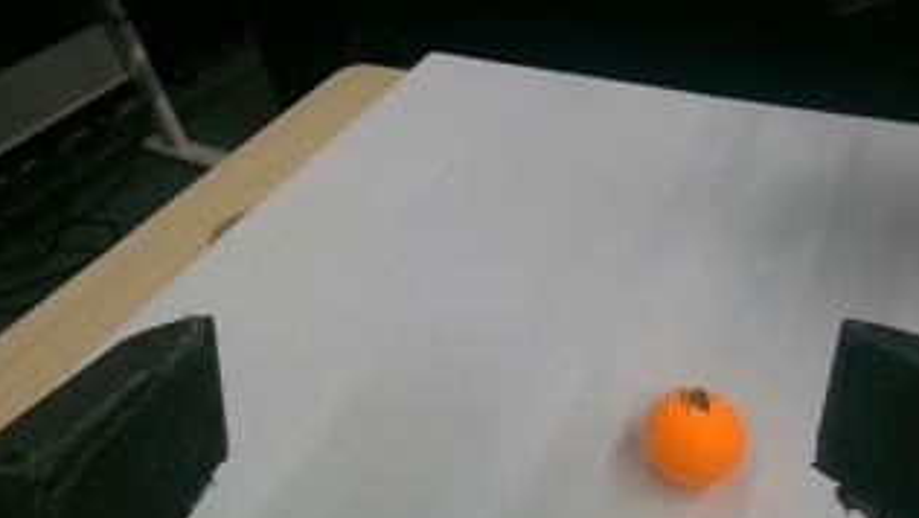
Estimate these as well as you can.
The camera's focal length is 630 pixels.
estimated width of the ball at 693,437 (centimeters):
4.0
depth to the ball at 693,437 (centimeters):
24.5
